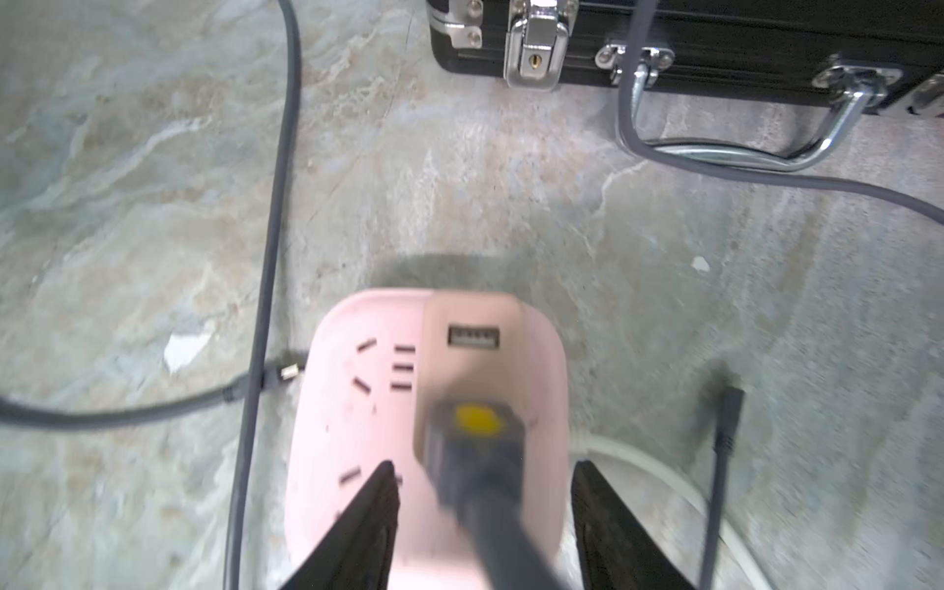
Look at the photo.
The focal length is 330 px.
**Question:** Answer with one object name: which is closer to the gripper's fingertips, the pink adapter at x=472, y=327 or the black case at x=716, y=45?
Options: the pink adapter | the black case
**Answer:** the pink adapter

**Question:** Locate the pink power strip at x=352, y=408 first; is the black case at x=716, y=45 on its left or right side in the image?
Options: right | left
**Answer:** right

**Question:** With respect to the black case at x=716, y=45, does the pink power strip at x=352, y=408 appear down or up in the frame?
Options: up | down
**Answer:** down

